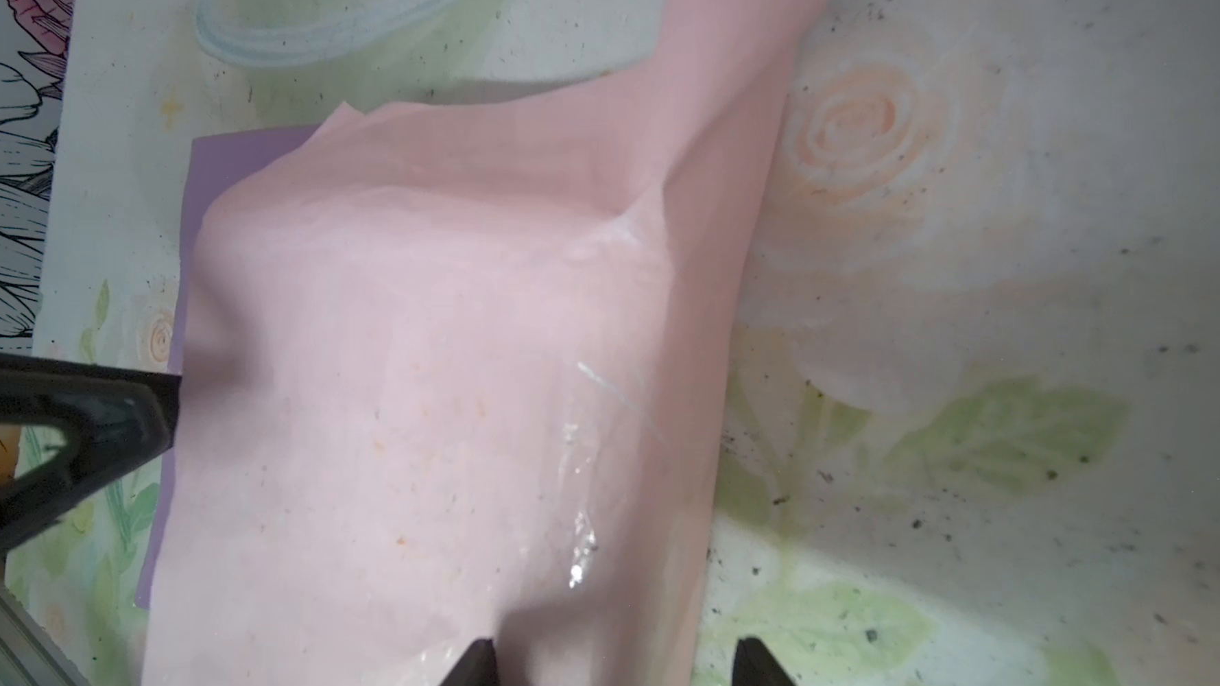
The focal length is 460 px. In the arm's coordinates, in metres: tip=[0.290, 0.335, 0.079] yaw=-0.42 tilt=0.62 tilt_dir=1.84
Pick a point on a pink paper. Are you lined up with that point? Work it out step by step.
Pink paper: pixel (466, 281)
Going straight down, the gripper lands at: (691, 565)
Offset right in the picture ≈ -0.029 m
Offset up in the picture ≈ 0.074 m
Picture right, in the arm's axes = (cos(yaw), sin(yaw)) = (cos(-0.42), sin(-0.42)) = (0.913, -0.408)
Picture up, in the arm's axes = (-sin(yaw), cos(yaw)) = (0.408, 0.913)
Move = offset right · picture right + offset up · picture up = -0.029 · (0.913, -0.408) + 0.074 · (0.408, 0.913) = (0.004, 0.079) m
Goal = tip + move = (0.290, 0.335) + (0.004, 0.079) = (0.294, 0.414) m
Length of the move = √(0.004² + 0.079²) = 0.079 m
Lined up (within 0.02 m)? 0.079 ≥ 0.02, so no
